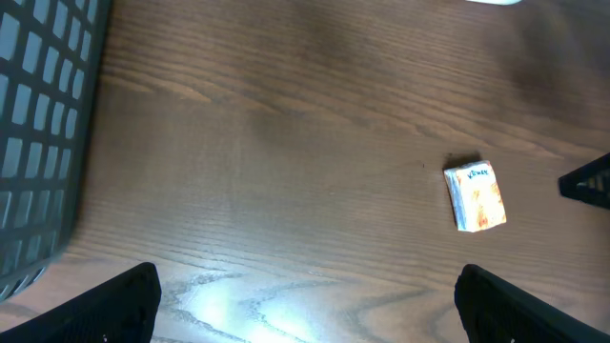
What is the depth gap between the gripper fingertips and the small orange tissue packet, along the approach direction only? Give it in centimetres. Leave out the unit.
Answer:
23.7
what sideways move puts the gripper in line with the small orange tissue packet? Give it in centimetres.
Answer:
right: 18.3
